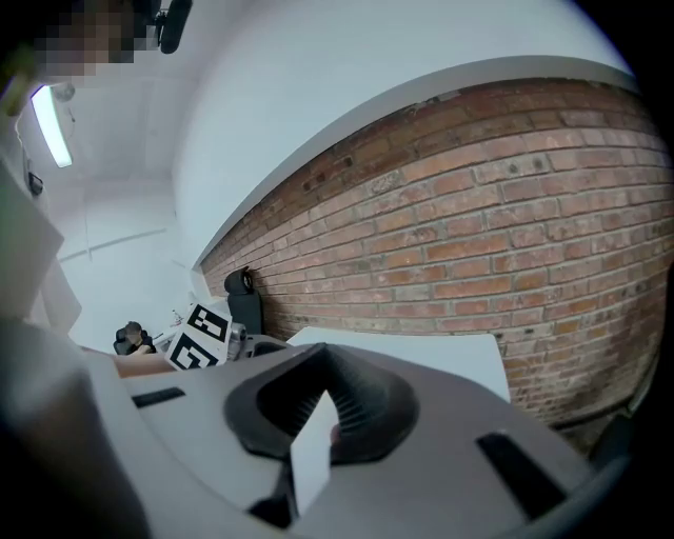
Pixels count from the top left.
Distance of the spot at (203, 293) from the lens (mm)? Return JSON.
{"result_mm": 1806}
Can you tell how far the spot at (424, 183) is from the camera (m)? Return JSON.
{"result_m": 0.358}
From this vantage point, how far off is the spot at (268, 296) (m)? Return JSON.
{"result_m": 0.919}
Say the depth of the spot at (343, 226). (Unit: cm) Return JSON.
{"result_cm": 52.7}
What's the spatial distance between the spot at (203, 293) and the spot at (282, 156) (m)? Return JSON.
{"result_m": 2.257}
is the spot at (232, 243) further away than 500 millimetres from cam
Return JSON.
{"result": true}
